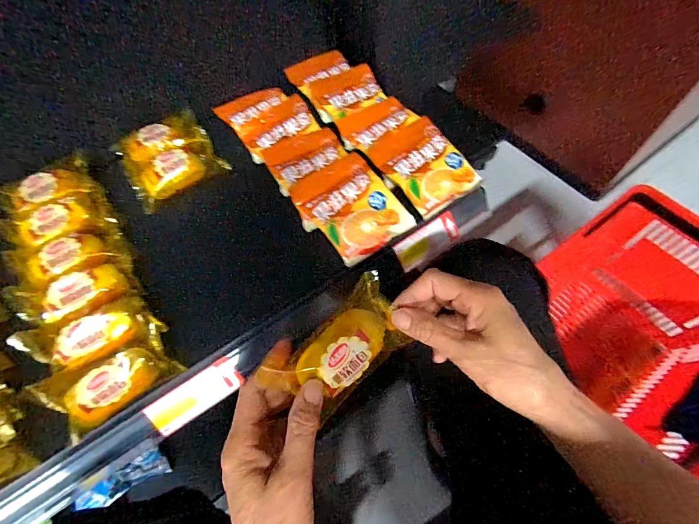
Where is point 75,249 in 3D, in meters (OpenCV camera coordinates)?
(-0.306, -0.014, 0.397)

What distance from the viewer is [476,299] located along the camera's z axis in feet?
0.87

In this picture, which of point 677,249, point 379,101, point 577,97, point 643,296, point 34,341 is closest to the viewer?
point 34,341

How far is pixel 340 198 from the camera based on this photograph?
0.43 metres

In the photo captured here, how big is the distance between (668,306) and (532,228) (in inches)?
12.76

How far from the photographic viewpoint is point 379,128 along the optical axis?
1.594 ft

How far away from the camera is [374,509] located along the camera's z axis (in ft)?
2.06

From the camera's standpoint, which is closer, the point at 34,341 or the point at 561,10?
the point at 34,341

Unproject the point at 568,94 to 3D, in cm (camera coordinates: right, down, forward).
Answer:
(53.3, -40.8, 86.3)

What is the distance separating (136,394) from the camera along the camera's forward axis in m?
0.34

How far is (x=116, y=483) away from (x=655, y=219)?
1.03 meters

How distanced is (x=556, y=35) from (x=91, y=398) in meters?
1.09

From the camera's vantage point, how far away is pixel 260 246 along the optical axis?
0.53 metres

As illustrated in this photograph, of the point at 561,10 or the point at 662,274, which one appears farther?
the point at 561,10

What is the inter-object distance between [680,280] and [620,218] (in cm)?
15.2

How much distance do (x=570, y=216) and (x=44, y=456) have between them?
1.07 meters

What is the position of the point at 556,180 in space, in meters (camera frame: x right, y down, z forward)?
(0.530, -0.208, 0.907)

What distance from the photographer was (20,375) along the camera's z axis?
35.8cm

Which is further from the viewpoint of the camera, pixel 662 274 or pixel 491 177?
pixel 491 177

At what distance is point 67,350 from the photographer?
340 mm

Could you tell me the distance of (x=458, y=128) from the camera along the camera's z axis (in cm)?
104.3

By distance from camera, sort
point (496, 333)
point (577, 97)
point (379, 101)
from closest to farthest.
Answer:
point (496, 333) → point (379, 101) → point (577, 97)

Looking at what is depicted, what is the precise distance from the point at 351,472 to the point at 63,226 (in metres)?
0.61
